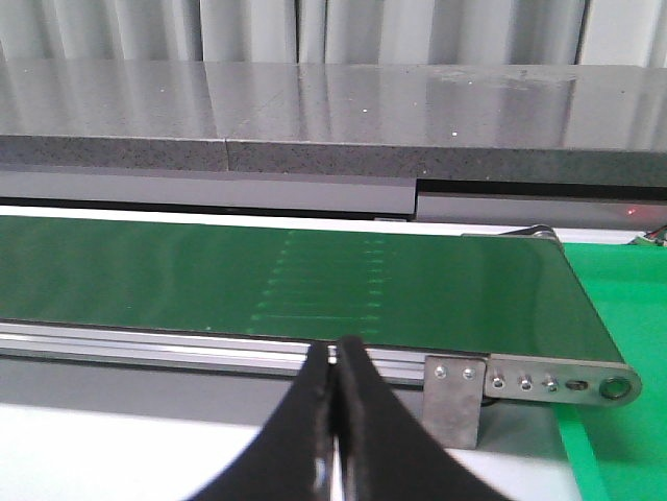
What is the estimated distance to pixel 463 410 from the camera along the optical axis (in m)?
0.307

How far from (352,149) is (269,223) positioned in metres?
0.135

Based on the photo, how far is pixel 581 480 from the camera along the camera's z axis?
268mm

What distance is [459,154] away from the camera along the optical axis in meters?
0.566

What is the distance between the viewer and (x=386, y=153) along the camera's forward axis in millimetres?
577

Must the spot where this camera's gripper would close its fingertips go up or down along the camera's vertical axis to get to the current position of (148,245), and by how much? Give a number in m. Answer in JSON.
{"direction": "up", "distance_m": 0.026}

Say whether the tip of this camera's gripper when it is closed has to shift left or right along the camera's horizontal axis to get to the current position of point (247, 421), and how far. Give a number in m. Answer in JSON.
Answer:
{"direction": "left", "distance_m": 0.058}

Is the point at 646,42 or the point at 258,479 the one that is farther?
the point at 646,42

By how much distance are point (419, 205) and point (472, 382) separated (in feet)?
1.129

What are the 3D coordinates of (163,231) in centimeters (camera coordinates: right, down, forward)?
(-14.3, -0.6, 44.1)

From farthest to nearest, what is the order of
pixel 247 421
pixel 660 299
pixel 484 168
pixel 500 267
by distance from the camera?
pixel 484 168 > pixel 660 299 > pixel 500 267 > pixel 247 421

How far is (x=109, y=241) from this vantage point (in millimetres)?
425

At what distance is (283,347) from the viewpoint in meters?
0.310

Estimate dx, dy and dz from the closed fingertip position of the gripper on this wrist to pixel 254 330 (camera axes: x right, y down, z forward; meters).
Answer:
(-0.049, 0.025, 0.200)

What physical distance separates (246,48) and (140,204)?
2.179 feet

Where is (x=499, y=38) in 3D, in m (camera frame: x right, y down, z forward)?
(0.363, -0.428, 1.106)

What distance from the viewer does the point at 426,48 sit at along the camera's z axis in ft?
3.627

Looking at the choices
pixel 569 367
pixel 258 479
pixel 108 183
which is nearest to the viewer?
pixel 258 479

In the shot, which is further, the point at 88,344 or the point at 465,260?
the point at 465,260

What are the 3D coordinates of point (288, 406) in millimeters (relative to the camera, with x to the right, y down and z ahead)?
(-7, 28, 85)

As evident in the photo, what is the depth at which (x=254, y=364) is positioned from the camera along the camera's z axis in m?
0.317

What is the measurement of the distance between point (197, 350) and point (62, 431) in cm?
11.2

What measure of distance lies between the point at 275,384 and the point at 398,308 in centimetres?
11.2

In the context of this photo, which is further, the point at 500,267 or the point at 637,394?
the point at 500,267

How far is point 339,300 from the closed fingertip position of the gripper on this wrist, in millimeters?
231

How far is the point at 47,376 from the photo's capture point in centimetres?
38.6
